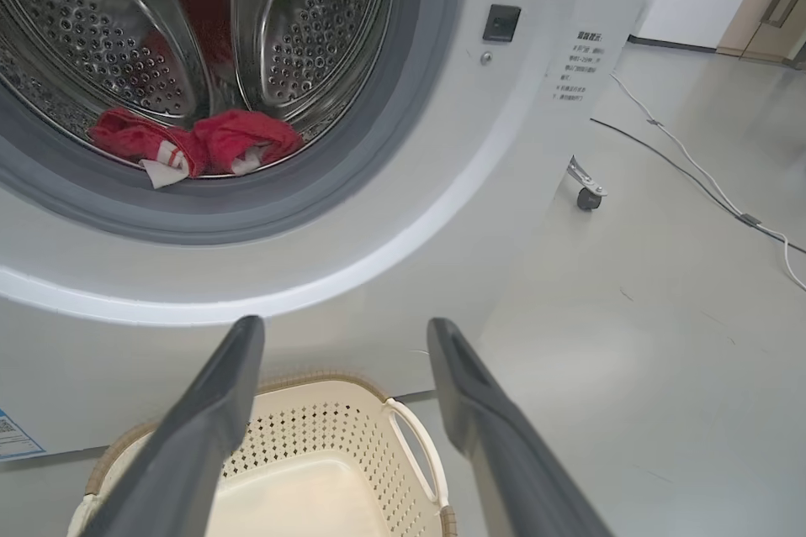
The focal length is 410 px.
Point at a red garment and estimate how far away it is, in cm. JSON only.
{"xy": [238, 128], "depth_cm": 33.4}
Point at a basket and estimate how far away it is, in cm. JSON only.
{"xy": [328, 502], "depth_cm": 43.8}
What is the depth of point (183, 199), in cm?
30.9
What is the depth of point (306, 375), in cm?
39.6
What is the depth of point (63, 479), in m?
0.43
